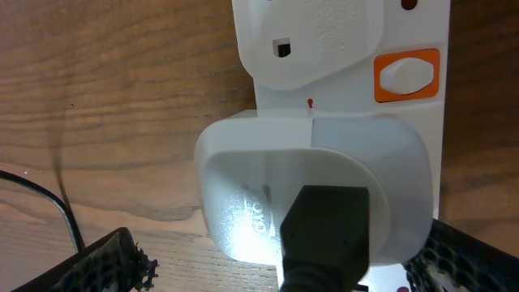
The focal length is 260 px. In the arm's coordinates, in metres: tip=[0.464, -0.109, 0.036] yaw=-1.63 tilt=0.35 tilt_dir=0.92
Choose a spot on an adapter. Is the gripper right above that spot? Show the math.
Adapter: at (312, 186)
Where the gripper would land: (256, 241)
Offset right in the image ≈ 0.020 m
Offset up in the image ≈ 0.029 m
Image right, in the arm's axes = (cos(yaw), sin(yaw)) = (cos(-1.63), sin(-1.63)) = (-0.059, -0.998)
Image up, in the arm's axes = (-sin(yaw), cos(yaw)) = (0.998, -0.059)
Move = offset right × image right + offset up × image up = 0.020 × (-0.059, -0.998) + 0.029 × (0.998, -0.059) = (0.028, -0.022) m
New position = tip + move = (0.464, -0.109) + (0.028, -0.022) = (0.492, -0.131) m
Length of the move = √(0.028² + (-0.022)²) = 0.036 m
Lined up (within 0.02 m)? 0.036 ≥ 0.02, so no
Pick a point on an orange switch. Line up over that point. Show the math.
Orange switch: at (409, 76)
Where the gripper would land: (256, 241)
Offset right in the image ≈ 0.047 m
Offset up in the image ≈ 0.058 m
Image right, in the arm's axes = (cos(yaw), sin(yaw)) = (cos(-1.63), sin(-1.63)) = (-0.059, -0.998)
Image up, in the arm's axes = (-sin(yaw), cos(yaw)) = (0.998, -0.059)
Move = offset right × image right + offset up × image up = 0.047 × (-0.059, -0.998) + 0.058 × (0.998, -0.059) = (0.055, -0.050) m
New position = tip + move = (0.464, -0.109) + (0.055, -0.050) = (0.519, -0.159) m
Length of the move = √(0.055² + (-0.050)²) = 0.074 m
Already lined up (within 0.02 m)? 0.074 ≥ 0.02, so no
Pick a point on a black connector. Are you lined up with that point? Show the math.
Black connector: at (325, 235)
Where the gripper would land: (256, 241)
Offset right in the image ≈ 0.025 m
Offset up in the image ≈ 0.030 m
Image right, in the arm's axes = (cos(yaw), sin(yaw)) = (cos(-1.63), sin(-1.63)) = (-0.059, -0.998)
Image up, in the arm's axes = (-sin(yaw), cos(yaw)) = (0.998, -0.059)
Move = offset right × image right + offset up × image up = 0.025 × (-0.059, -0.998) + 0.030 × (0.998, -0.059) = (0.028, -0.027) m
New position = tip + move = (0.464, -0.109) + (0.028, -0.027) = (0.492, -0.136) m
Length of the move = √(0.028² + (-0.027)²) = 0.039 m
Lined up (within 0.02 m)? 0.039 ≥ 0.02, so no
